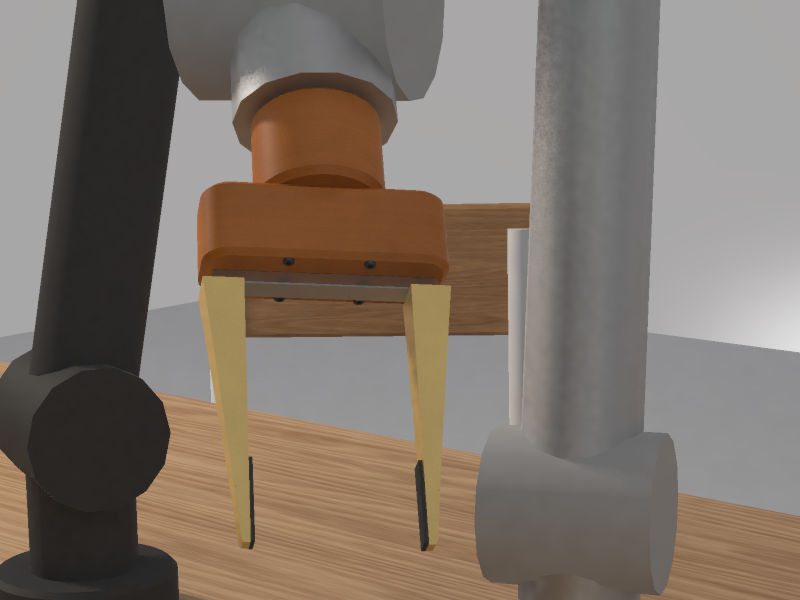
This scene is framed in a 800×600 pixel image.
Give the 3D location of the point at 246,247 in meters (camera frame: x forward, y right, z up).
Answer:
(0.820, -0.063, 0.021)

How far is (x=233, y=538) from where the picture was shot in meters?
1.612

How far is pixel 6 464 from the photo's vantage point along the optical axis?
6.127 ft

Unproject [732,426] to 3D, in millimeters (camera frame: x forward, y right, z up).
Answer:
(4983, 824, -313)

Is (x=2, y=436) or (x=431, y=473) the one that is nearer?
(x=431, y=473)

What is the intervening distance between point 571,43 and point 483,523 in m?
0.283

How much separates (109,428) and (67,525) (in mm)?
78

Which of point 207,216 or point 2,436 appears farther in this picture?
point 2,436

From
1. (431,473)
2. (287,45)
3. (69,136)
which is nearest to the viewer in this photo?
(431,473)

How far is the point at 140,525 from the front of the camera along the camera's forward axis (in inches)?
65.14

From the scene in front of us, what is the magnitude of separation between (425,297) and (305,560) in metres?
0.745

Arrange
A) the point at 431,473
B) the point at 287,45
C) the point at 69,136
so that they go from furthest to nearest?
the point at 69,136 → the point at 287,45 → the point at 431,473

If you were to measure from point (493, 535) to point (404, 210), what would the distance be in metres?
0.366

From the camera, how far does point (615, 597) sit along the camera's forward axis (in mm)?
1169

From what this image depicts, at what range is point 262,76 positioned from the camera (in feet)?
2.822

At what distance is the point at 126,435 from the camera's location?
1.369 m

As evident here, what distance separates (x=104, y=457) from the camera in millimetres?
1364

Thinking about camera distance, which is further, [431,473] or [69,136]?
[69,136]

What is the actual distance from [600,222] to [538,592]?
219 mm

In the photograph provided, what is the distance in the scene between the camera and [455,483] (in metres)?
1.768

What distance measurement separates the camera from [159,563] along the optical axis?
56.24 inches

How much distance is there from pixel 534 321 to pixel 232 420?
0.415m

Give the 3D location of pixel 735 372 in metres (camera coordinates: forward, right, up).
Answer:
(5.628, 0.939, -0.203)
